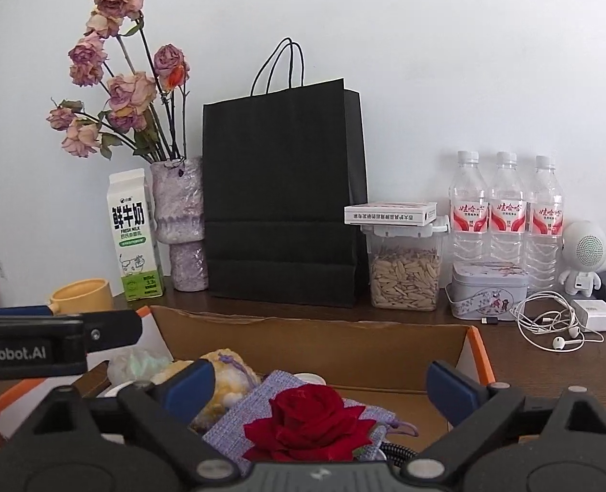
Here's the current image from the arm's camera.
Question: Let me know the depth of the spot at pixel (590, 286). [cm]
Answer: 42.4 cm

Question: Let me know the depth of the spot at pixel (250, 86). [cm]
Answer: 61.6 cm

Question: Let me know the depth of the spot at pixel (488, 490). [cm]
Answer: 4.1 cm

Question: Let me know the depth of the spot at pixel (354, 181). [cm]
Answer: 49.6 cm

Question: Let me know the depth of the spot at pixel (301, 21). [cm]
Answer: 55.5 cm

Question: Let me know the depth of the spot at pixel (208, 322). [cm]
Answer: 34.0 cm

